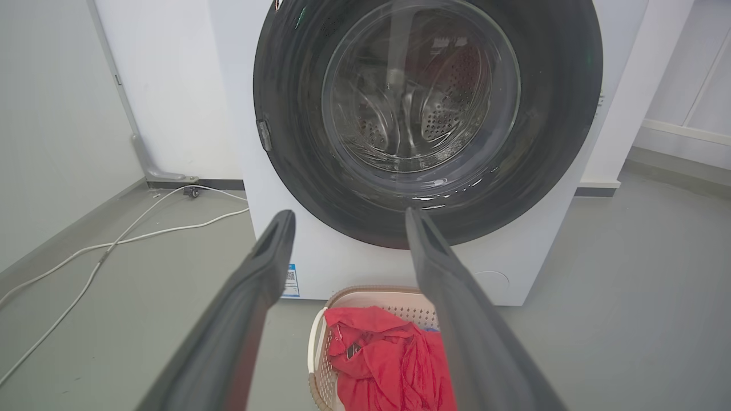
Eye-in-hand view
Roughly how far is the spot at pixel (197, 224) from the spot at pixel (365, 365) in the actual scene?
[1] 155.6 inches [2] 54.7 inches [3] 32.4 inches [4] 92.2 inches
3
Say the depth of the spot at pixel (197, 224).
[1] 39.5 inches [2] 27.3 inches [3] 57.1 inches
1
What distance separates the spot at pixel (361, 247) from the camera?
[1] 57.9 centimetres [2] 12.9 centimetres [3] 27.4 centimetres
1
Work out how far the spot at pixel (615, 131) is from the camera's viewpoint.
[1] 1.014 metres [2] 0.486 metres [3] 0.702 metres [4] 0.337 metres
1
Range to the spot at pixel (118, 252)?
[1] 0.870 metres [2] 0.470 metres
1
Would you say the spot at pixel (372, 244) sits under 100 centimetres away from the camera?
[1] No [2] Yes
2
